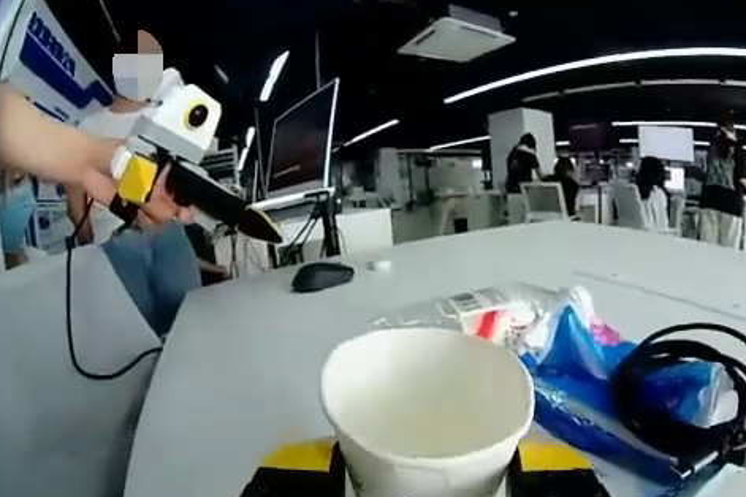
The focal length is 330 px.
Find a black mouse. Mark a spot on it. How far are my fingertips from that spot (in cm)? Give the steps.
Where the fingertips would meet: at (445, 431), depth ≈ 12.8 cm
Black mouse: at (315, 277), depth ≈ 48.2 cm
Ahead = object depth - fingertip depth = 48.2 - 12.8 = 35.4 cm
Right of the fingertips ≈ -16.2 cm
Down from the fingertips ≈ -8.1 cm
Distance = √(ahead² + right² + down²) = √(35.4² + (-16.2)² + (-8.1)²) = 39.8 cm
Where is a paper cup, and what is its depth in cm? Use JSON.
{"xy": [428, 405], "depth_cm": 11.9}
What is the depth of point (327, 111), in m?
0.590
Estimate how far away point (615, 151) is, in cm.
290.2
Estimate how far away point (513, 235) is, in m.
0.844
